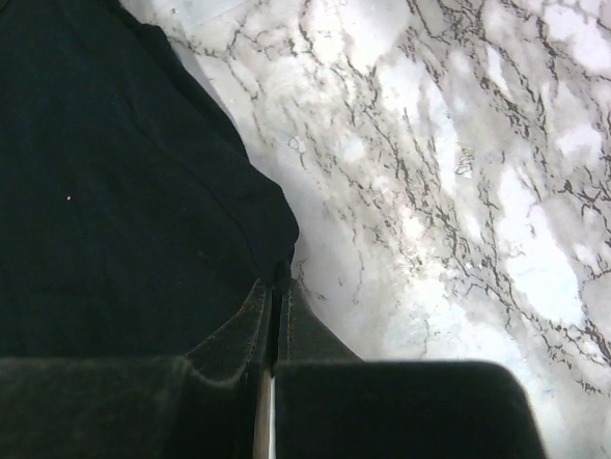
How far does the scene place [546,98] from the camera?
161mm

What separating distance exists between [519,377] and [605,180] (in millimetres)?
92

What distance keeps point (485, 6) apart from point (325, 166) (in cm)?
8.6

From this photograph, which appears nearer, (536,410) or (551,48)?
(551,48)

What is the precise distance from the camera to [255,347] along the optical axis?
8.4 centimetres

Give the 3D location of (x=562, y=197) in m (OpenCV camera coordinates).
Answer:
(0.106, -0.013, 0.168)

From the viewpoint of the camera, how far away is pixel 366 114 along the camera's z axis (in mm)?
165

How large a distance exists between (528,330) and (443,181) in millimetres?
77

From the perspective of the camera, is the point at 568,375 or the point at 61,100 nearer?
the point at 61,100

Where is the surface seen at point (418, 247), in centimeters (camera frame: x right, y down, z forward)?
(4.8, 0.8, 17.4)

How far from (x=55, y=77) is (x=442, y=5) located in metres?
0.154

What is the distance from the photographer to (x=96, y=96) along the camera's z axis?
0.160 m

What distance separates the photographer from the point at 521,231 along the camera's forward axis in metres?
0.171

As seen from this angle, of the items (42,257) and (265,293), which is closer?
(265,293)

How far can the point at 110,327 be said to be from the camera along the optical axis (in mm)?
179

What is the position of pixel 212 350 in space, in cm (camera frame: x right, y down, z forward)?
(-1.9, 2.5, 8.3)

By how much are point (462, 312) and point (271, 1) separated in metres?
0.151

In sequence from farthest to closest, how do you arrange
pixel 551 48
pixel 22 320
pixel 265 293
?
pixel 22 320 → pixel 551 48 → pixel 265 293

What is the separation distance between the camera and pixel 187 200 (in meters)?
0.167

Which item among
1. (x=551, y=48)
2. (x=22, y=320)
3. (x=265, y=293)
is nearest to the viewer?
(x=265, y=293)

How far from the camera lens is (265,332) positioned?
9.4 centimetres

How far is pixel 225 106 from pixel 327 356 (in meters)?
0.121

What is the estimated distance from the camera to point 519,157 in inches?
6.52
